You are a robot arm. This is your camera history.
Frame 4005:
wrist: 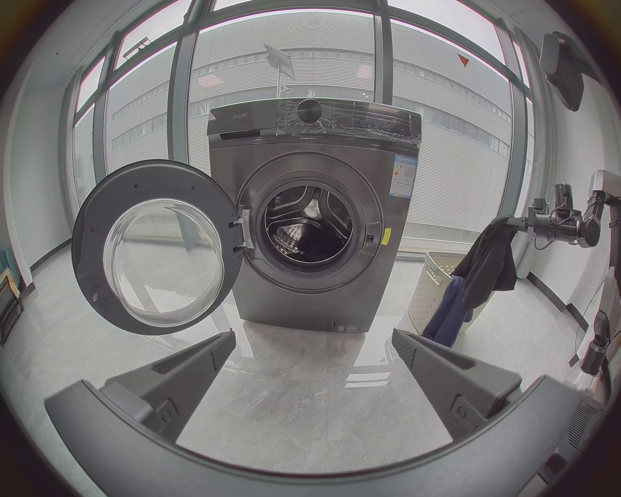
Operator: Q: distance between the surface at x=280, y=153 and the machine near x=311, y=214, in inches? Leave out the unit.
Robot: 13.3
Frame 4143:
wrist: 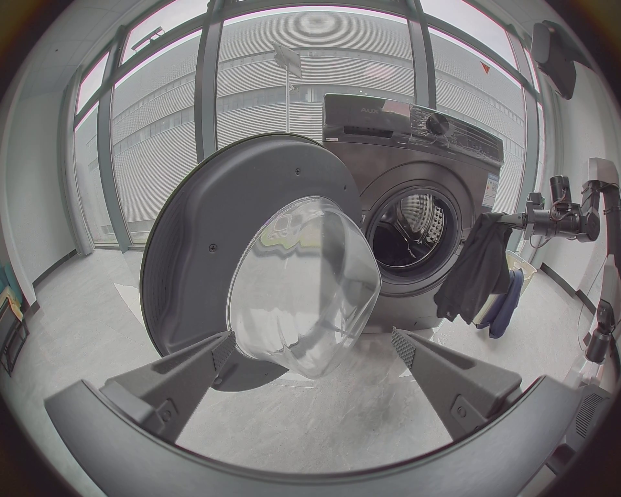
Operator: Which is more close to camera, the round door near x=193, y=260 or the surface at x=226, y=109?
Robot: round door near x=193, y=260
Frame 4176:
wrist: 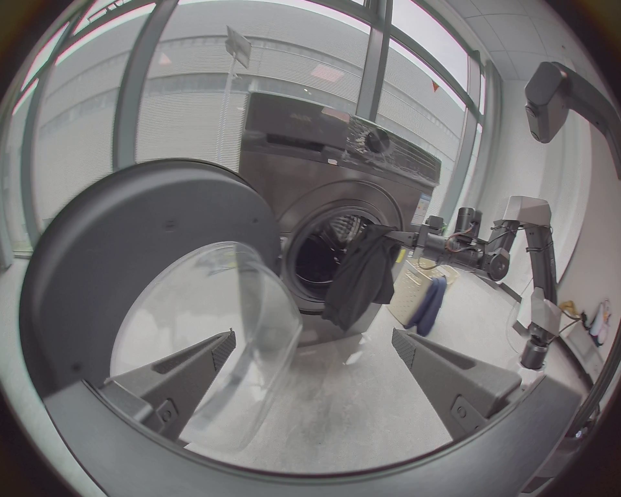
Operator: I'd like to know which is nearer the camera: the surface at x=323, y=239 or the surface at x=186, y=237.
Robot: surface at x=186, y=237
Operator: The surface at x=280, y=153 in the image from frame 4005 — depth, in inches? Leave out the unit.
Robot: 15.4
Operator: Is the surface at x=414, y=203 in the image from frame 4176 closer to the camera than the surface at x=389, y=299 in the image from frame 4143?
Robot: yes
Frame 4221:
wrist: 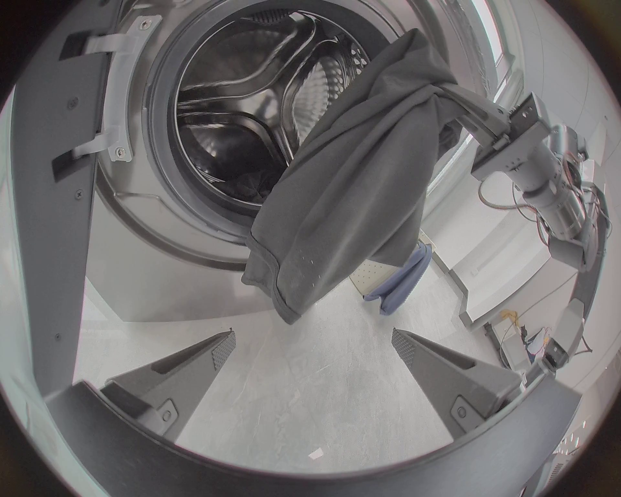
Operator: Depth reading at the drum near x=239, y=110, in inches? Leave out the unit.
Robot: 11.7
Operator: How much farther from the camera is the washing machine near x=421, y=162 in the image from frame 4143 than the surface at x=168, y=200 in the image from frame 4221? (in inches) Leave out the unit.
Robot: 8.5
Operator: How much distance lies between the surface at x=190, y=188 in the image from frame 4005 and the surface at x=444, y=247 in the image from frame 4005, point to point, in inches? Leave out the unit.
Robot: 72.9
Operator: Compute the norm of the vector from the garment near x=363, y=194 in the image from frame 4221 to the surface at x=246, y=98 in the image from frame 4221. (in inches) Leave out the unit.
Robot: 14.7
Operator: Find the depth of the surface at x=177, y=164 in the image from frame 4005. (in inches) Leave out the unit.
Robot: 11.3
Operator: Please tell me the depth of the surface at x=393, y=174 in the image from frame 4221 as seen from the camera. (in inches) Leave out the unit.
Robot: 4.4
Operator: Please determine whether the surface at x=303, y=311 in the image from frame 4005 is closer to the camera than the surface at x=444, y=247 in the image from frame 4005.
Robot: yes
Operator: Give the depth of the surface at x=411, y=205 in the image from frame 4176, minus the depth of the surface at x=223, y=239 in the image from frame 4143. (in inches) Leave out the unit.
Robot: 12.4
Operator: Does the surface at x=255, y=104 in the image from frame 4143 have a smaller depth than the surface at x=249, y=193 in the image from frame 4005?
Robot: no
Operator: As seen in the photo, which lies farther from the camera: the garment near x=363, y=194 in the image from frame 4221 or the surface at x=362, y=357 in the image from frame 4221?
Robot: surface at x=362, y=357 in the image from frame 4221
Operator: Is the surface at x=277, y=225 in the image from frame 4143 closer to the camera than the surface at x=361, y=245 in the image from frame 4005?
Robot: yes
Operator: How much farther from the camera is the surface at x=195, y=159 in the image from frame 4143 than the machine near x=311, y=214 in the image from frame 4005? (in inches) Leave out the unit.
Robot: 10.2
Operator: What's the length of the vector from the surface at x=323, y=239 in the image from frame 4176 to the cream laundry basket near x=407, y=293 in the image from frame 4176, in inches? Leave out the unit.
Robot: 21.9
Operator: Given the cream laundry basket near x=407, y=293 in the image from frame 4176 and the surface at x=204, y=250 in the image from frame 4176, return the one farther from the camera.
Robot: cream laundry basket near x=407, y=293 in the image from frame 4176
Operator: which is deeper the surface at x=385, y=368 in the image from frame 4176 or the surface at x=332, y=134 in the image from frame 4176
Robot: surface at x=385, y=368 in the image from frame 4176
